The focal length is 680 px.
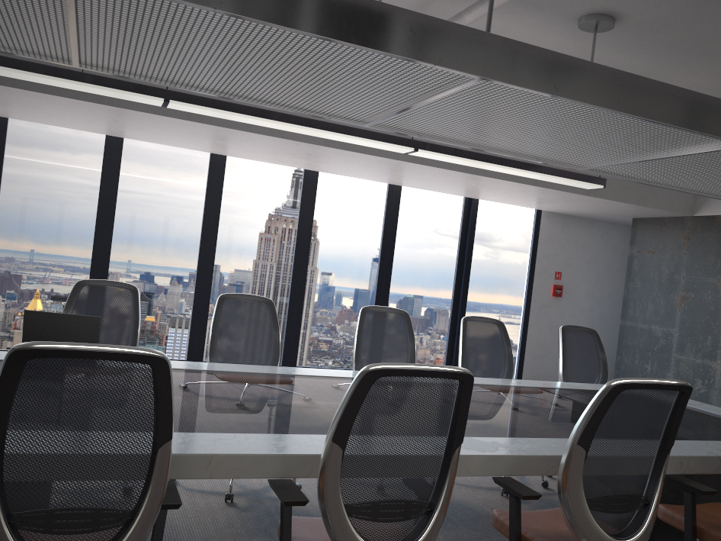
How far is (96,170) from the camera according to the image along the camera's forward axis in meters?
7.50

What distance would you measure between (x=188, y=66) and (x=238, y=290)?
16.4 feet

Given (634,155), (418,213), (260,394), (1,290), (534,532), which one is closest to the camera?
(534,532)

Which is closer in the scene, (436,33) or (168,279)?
(436,33)

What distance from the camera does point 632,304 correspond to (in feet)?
29.3

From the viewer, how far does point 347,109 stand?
3.82 m

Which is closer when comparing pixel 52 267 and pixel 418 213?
pixel 52 267

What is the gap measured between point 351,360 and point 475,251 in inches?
89.8

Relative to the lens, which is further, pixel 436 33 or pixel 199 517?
pixel 199 517

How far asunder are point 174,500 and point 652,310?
7.79m

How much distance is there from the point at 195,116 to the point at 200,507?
350 centimetres

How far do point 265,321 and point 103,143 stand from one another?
13.3ft

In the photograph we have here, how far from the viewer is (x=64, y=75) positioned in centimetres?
461

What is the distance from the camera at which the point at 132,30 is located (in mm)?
2863

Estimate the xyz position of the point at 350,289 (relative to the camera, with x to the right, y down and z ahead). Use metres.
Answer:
(-0.12, 0.24, 8.68)

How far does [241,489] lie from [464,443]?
187 centimetres

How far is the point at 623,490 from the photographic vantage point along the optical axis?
8.57ft

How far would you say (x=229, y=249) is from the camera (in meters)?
8.08

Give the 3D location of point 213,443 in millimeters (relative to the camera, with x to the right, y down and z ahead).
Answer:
(-522, 615, 2407)

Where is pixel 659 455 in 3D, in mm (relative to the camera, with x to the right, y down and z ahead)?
(1162, 720, 2608)

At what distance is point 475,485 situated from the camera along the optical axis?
15.7 feet

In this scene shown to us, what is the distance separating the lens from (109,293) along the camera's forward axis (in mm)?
4332

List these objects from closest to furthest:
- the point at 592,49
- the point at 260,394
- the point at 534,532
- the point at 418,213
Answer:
the point at 534,532
the point at 260,394
the point at 592,49
the point at 418,213
